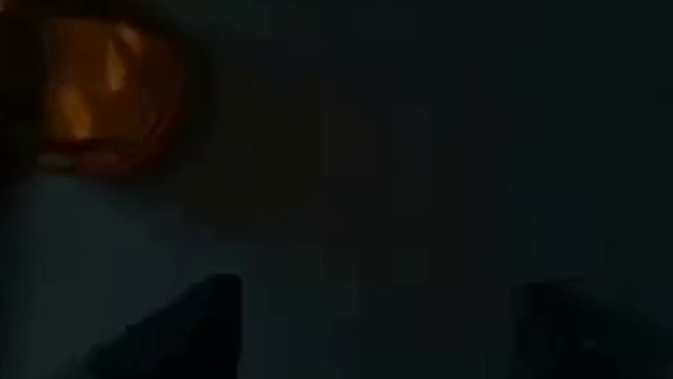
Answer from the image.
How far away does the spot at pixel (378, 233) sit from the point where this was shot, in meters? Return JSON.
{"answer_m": 0.198}
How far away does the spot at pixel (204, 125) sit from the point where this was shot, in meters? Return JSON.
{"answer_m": 0.228}
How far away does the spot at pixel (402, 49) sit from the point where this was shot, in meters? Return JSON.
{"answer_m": 0.207}
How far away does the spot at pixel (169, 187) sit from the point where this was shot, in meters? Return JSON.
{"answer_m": 0.228}
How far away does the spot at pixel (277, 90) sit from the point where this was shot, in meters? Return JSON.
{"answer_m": 0.221}
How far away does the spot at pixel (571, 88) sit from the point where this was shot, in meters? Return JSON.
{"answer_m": 0.187}
